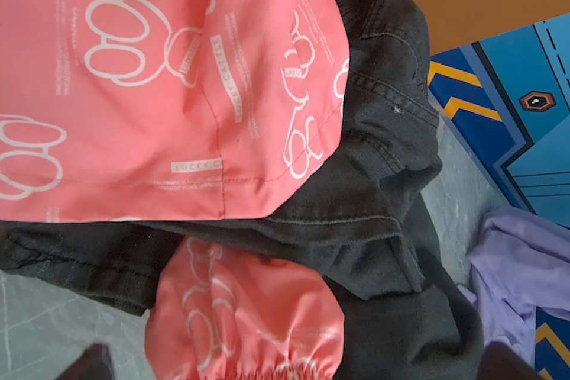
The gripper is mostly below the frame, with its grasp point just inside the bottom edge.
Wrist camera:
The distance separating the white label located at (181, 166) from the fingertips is 13.6 centimetres.
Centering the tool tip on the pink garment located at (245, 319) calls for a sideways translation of 2.5 centimetres left.
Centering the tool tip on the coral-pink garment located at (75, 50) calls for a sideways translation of 9.6 centimetres left.
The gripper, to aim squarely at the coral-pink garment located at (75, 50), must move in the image up.
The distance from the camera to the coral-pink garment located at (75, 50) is 17.1 centimetres.
